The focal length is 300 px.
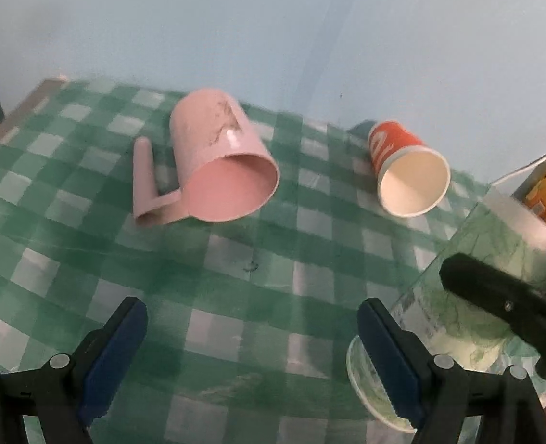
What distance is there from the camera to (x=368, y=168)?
35.9cm

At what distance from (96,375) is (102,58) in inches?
14.93

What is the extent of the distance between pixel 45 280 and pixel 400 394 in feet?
0.708

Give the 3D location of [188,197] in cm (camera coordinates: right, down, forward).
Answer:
(-6.5, -1.9, 22.1)

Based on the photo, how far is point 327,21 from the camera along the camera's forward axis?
275 mm

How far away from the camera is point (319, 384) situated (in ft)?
0.600

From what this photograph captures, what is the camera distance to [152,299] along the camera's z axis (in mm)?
183

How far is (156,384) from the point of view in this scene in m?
0.151

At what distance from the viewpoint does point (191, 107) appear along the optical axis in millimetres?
221

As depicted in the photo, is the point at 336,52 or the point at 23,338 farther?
the point at 336,52

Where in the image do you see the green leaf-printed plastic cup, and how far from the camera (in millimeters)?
(462, 312), 112 millimeters

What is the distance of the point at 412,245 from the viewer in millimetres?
299

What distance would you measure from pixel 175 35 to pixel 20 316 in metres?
0.323

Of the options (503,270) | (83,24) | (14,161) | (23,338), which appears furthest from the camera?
(83,24)

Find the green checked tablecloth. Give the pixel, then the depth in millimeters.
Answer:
(70, 279), 168 millimeters

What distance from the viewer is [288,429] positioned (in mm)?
157

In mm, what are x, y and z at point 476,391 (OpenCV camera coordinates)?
(59, 48, 58)

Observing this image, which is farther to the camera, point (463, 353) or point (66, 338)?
point (66, 338)

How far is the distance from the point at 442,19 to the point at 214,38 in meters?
0.281
